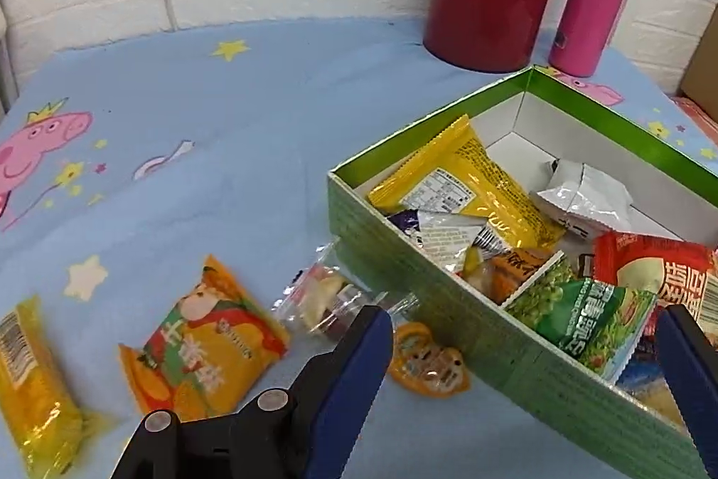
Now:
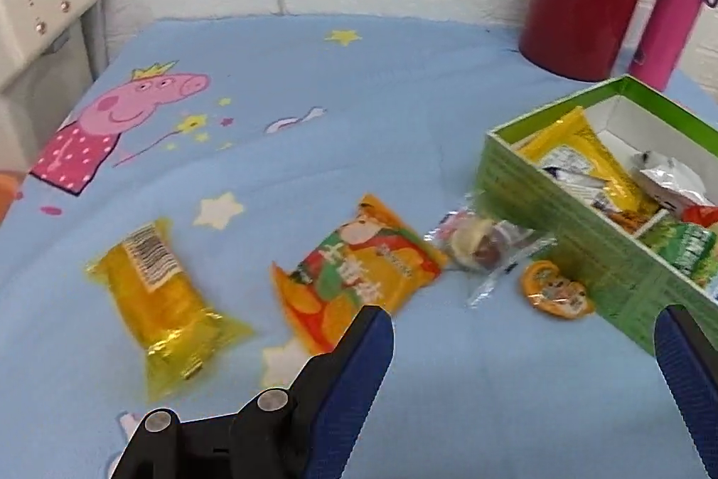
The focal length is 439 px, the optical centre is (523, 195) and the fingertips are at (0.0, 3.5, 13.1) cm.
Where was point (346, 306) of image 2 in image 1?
[191, 392]
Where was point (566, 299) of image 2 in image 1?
[437, 373]
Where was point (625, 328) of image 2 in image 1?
[515, 399]
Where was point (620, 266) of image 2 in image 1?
[493, 338]
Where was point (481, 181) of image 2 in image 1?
[335, 227]
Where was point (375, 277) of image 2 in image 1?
[215, 360]
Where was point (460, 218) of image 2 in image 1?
[311, 277]
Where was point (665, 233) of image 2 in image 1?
[550, 296]
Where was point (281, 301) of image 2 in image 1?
[133, 387]
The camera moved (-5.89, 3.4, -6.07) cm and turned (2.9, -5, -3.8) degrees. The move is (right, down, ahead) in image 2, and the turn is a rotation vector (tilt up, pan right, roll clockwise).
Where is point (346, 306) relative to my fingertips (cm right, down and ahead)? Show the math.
In image 1: (191, 392)
Lens distortion: too large to triangulate
Depth by eye ≈ 22.5 cm
Right of the camera ≈ -9.9 cm
Down from the camera ≈ 6.1 cm
From the fingertips = (right, down, depth) - fingertips = (-9.9, 6.1, 22.5) - (0.0, 3.5, 13.1) = (-9.9, 2.6, 9.4) cm
If I closed now, would that point be between the fingertips? no
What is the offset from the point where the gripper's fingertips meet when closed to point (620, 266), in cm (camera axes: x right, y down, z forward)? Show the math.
In image 1: (493, 338)
Lens distortion: small
Corrected for the turn = (493, 338) rotated by (-2.9, 5, 3.8) degrees = (521, 361)
Parallax in x = 521 - 620 = -99 px
Pixels from centre = 521 - 523 = -2 px
Depth = (focal length · move right - pixels from centre · move ahead) / parallax = (439 · (-5.89) - (-2) · (-6.07)) / (-99) = (-2585.71 - 12.14) / (-99) = -2597.85 / (-99) = 26.2 cm
Right of the camera = (x - centre x) · depth / focal length = (620 - 523) · 26.2 / 439 = 5.8 cm
Down from the camera = (y - centre y) · depth / focal length = (266 - 195) · 26.2 / 439 = 4.2 cm
From the fingertips = (right, down, depth) - fingertips = (5.8, 4.2, 26.2) - (0.0, 3.5, 13.1) = (5.8, 0.7, 13.1) cm
If I closed now, would that point be between the fingertips? no
